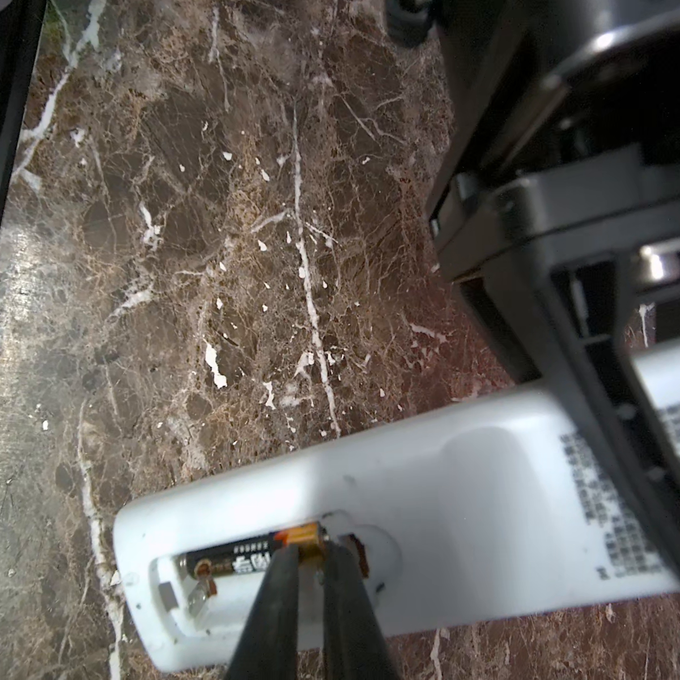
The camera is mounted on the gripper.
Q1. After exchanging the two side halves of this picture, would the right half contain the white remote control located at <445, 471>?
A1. no

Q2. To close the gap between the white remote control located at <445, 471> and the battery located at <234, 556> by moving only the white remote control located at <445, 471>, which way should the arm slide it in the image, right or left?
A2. left

